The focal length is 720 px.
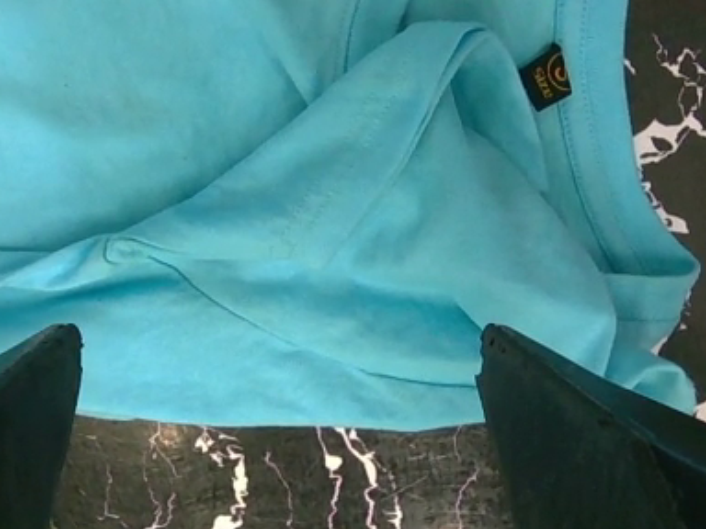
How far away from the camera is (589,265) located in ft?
0.766

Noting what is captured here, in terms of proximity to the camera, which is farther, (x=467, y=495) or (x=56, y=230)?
(x=467, y=495)

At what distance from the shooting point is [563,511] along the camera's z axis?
0.110 m

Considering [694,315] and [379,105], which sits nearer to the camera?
[379,105]

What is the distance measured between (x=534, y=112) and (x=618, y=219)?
0.050 metres

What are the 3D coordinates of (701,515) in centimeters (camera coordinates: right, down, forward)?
(3.4, 2.5, 7.5)

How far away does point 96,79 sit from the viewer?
24.3 centimetres

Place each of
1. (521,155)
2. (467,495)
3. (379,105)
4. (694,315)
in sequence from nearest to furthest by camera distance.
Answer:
(379,105) → (521,155) → (694,315) → (467,495)

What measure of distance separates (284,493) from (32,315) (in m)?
0.127

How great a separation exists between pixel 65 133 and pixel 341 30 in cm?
10.4

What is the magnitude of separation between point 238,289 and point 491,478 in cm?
13.5

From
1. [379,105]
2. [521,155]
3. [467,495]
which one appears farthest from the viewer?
[467,495]

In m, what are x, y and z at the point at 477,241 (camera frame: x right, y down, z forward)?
(0.038, -0.007, 0.230)

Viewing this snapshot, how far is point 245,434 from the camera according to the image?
0.964ft

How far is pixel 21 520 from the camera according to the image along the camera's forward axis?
112 millimetres

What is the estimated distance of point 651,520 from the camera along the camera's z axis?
0.277 feet

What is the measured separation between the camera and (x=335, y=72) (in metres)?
0.240

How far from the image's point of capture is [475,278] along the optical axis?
0.767 ft

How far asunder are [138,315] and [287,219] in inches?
2.72

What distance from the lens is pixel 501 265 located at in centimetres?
22.9

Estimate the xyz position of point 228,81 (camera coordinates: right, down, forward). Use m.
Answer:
(-0.043, -0.063, 0.245)

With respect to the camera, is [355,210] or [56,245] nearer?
[355,210]

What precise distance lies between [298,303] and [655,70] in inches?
5.72
